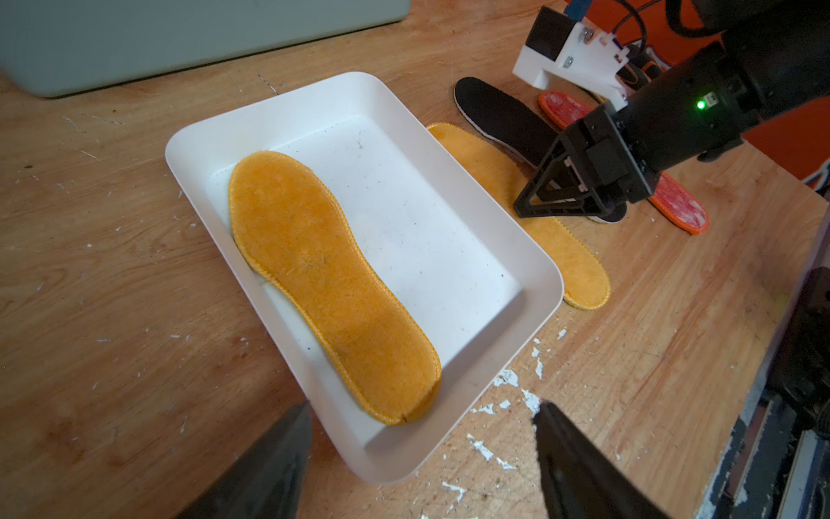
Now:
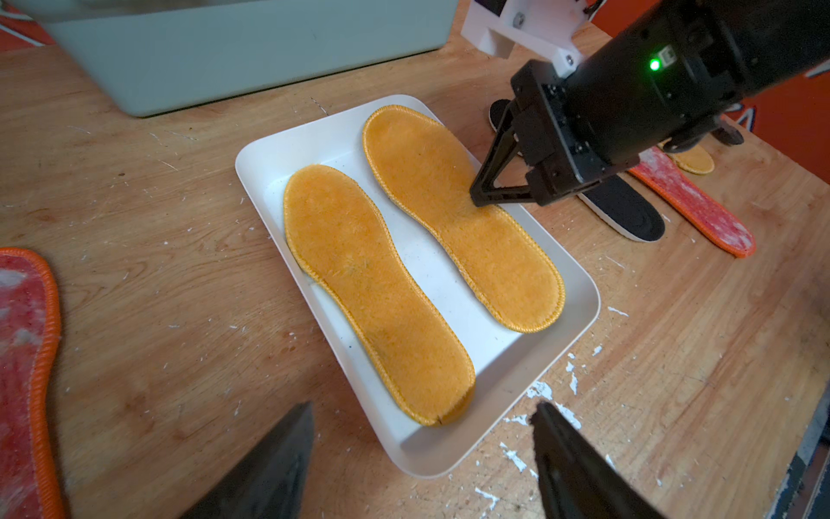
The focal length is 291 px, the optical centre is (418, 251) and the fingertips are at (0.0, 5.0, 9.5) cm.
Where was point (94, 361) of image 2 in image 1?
[4, 388]
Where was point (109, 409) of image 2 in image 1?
[28, 440]
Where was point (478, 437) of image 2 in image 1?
[445, 431]
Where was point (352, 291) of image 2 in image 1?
[308, 289]
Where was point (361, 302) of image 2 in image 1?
[319, 301]
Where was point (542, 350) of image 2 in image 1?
[508, 338]
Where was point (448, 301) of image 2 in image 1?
[413, 293]
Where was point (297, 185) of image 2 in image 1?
[243, 174]
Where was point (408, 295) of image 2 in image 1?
[369, 290]
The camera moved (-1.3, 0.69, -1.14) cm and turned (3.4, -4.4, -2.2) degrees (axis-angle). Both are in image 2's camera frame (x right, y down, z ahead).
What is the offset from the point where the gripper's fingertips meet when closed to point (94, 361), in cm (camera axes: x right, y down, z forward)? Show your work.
Match in image 1: (4, 388)
Lens distortion: small
Without the rotation = (4, 388) rotated by (-3.4, 4.4, 2.2) degrees = (51, 380)
Disparity in x = 51 − 94 = -43 px
Pixels from centre = 51 − 418 = -367 px
Depth = (focal length × move right − pixels from centre × move ahead) ÷ disparity = (291 × (-1.3) − (-367) × (-1.14)) ÷ (-43) = (-378.3 − 418.38) ÷ (-43) = -796.68 ÷ (-43) = 18.5 cm
Right of the camera ≈ -20.8 cm
Down from the camera ≈ 6.6 cm
Offset = (right, down, depth) − fingertips = (-20.8, 6.6, 18.5) − (0.0, 5.0, 9.5) = (-20.8, 1.6, 9.0) cm
Between the fingers? no
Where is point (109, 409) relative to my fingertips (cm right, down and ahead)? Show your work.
Match in image 1: (28, 440)
Lens distortion: small
Without the rotation = (28, 440) rotated by (-3.4, 4.4, 2.2) degrees = (66, 432)
Disparity in x = 66 − 109 = -43 px
Pixels from centre = 66 − 418 = -352 px
Depth = (focal length × move right − pixels from centre × move ahead) ÷ disparity = (291 × (-1.3) − (-352) × (-1.14)) ÷ (-43) = (-378.3 − 401.28) ÷ (-43) = -779.58 ÷ (-43) = 18.1 cm
Right of the camera ≈ -19.3 cm
Down from the camera ≈ 9.3 cm
Offset = (right, down, depth) − fingertips = (-19.3, 9.3, 18.1) − (0.0, 5.0, 9.5) = (-19.3, 4.3, 8.6) cm
Between the fingers? no
